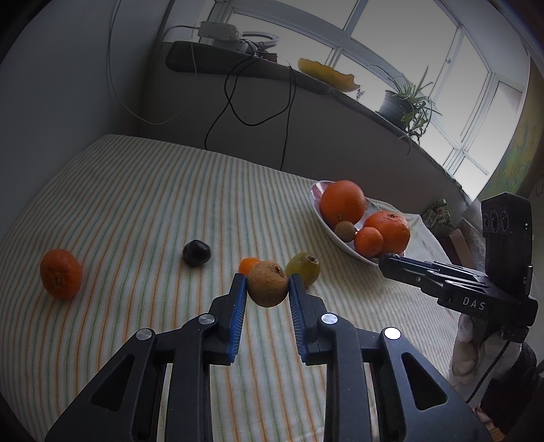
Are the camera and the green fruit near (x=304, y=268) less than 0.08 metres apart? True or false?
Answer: false
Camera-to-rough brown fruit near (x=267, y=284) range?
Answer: 0.110 metres
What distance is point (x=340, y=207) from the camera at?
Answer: 0.255 metres
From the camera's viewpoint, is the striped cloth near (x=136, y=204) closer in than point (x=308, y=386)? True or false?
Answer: false
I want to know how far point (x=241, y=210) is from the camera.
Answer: 0.252 metres
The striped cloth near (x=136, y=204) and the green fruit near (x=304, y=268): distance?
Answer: 0.191 metres
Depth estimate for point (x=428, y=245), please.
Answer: 0.408 metres
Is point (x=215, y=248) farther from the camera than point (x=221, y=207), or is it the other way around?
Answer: point (x=221, y=207)
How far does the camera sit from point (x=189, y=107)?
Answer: 0.442 metres
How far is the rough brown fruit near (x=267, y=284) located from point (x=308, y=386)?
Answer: 0.099 metres
